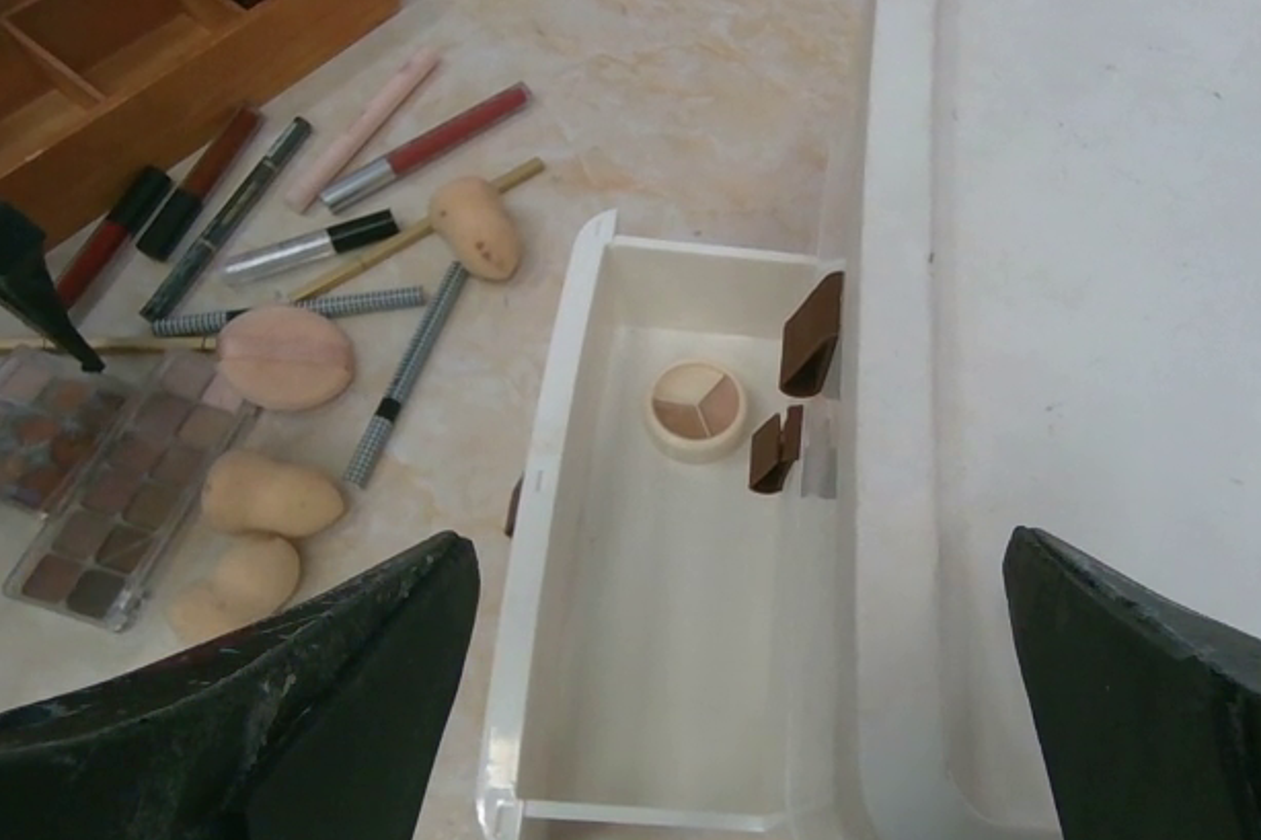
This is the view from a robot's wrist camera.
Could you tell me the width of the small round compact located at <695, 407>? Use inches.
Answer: 1.9 inches
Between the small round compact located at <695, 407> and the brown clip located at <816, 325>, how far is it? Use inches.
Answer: 7.8 inches
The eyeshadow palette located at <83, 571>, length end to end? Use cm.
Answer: 12.1 centimeters
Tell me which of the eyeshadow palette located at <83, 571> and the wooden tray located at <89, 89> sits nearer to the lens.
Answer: the eyeshadow palette
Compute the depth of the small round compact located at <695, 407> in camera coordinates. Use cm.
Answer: 42.5 centimeters
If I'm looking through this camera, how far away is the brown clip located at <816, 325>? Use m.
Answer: 0.234 meters
